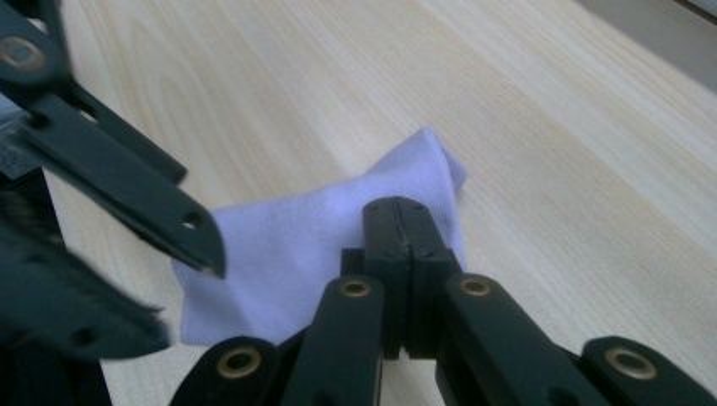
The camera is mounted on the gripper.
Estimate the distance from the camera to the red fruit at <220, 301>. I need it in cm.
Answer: Not found.
